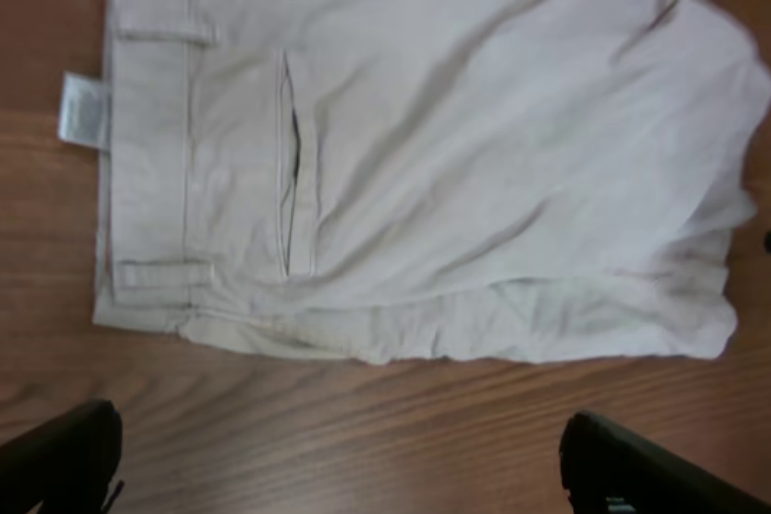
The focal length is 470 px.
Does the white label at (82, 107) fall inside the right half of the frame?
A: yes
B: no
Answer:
B: no
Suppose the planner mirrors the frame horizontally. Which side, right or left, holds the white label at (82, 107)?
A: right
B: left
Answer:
A: right
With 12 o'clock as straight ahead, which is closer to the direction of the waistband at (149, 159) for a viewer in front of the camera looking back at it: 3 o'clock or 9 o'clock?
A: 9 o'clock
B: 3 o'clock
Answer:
B: 3 o'clock
